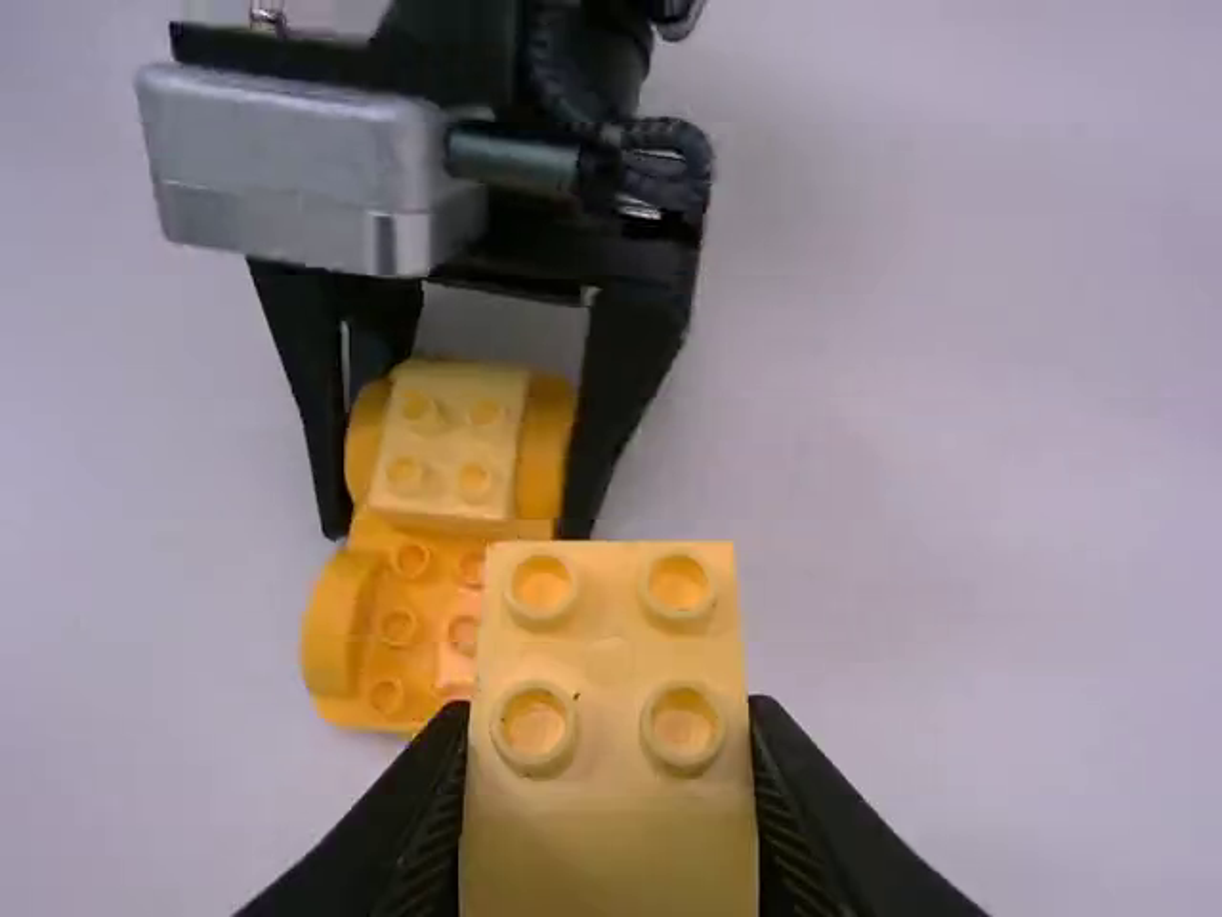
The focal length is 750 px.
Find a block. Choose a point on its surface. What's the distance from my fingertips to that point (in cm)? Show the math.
Where the fingertips would meet: pixel (618, 742), depth ~ 9.5 cm
Block: pixel (608, 803), depth ~ 8.1 cm
Ahead = object depth - fingertip depth = 8.1 - 9.5 = -1.4 cm
Right of the fingertips ~ -0.1 cm
Down from the fingertips ~ 0.2 cm
Distance = sqrt(ahead**2 + right**2 + down**2) = sqrt((-1.4)**2 + (-0.1)**2 + 0.2**2) = 1.4 cm
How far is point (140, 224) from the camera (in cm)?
24.0
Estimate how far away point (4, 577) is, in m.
0.193
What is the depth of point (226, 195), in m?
0.109
